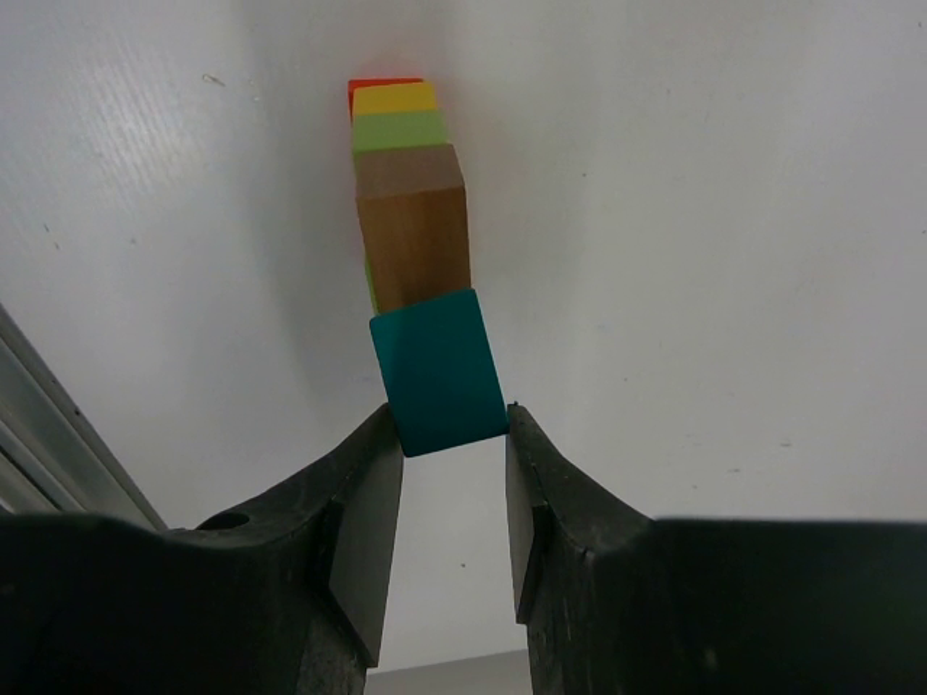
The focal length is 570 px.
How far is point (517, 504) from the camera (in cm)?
10.6
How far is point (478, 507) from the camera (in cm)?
37.5
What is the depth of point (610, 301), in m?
0.270
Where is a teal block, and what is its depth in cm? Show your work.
Pixel: (432, 343)
Edges: (420, 303), (458, 445)
Span in pixels = √((458 − 420)² + (445 − 303)²) = 147 px
Real span ≈ 3.5 cm
Depth = focal length × real span / span in pixels = 570 × 3.5 / 147 = 13.6 cm
